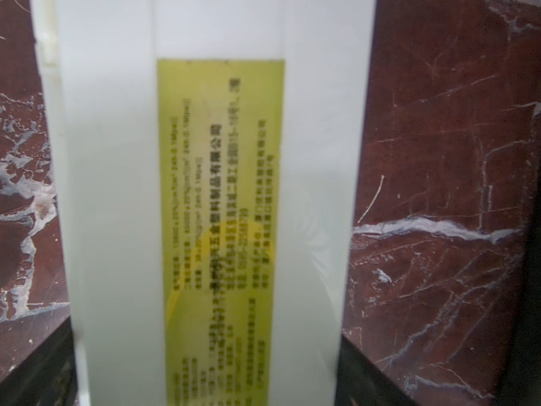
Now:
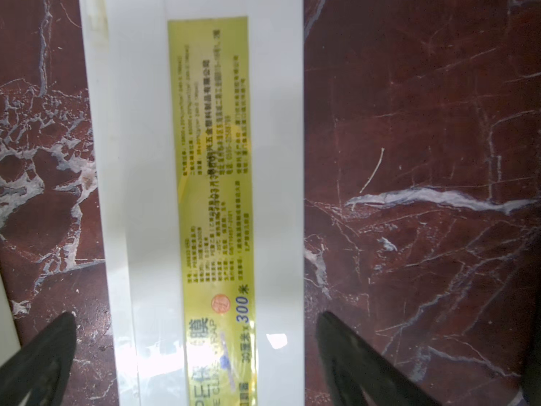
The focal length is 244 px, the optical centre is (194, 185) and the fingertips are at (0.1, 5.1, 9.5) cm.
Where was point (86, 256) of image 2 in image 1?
[41, 300]
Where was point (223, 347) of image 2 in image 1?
out of view
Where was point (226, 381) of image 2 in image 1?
out of view
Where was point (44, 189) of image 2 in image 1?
out of view
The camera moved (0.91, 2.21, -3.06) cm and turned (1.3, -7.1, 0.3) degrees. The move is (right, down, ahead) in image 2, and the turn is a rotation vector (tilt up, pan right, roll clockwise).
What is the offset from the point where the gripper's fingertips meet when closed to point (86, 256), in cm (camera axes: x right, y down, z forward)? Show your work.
Match in image 1: (41, 300)
Lens distortion: small
Corrected for the turn = (41, 300) rotated by (-1.3, 7.1, -0.3) degrees = (80, 300)
Shift in y = 300 - 256 = 44 px
Pixels from centre = 300 - 185 = 115 px
Depth = (focal length · move down - pixels from centre · move ahead) / shift = (244 · 2.21 - 115 · (-3.06)) / 44 = (539.24 - (-351.9)) / 44 = 891.14 / 44 = 20.3 cm
Right of the camera ≈ -9.0 cm
Down from the camera ≈ 5.5 cm
Offset = (right, down, depth) - fingertips = (-9.0, 5.5, 20.3) - (0.1, 5.1, 9.5) = (-9.1, 0.4, 10.8) cm
Between the fingers? no
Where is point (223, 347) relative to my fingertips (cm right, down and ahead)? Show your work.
Match in image 1: out of view, so can't triangulate
Estimated depth ≈ 10.6 cm
Right of the camera ≈ 1.3 cm
Down from the camera ≈ 6.6 cm
Offset = (right, down, depth) - fingertips = (1.3, 6.6, 10.6) - (0.1, 5.1, 9.5) = (1.2, 1.5, 1.1) cm
Between the fingers? no
